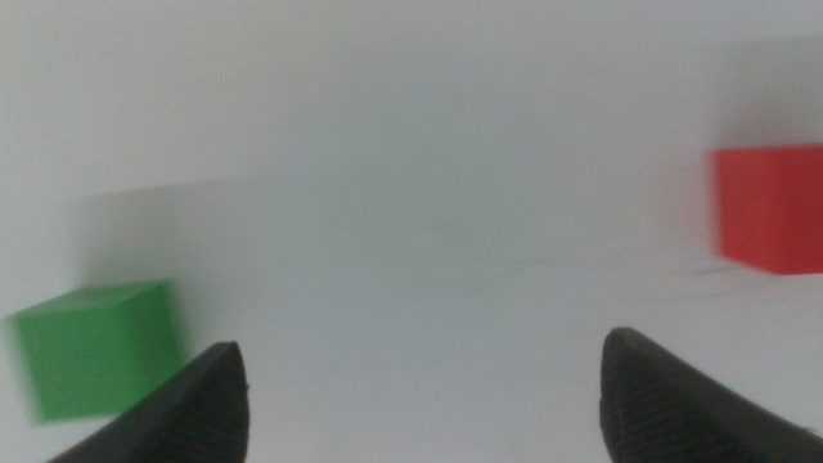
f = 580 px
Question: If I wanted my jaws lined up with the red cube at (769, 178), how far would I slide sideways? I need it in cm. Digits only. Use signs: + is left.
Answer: -13.7

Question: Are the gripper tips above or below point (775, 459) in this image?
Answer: above

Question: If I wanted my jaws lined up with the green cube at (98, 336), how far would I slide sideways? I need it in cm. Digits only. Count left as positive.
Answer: 13.6

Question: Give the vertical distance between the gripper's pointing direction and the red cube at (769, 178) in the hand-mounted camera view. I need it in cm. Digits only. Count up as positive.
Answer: 0.5

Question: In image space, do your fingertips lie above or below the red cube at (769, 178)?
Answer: below

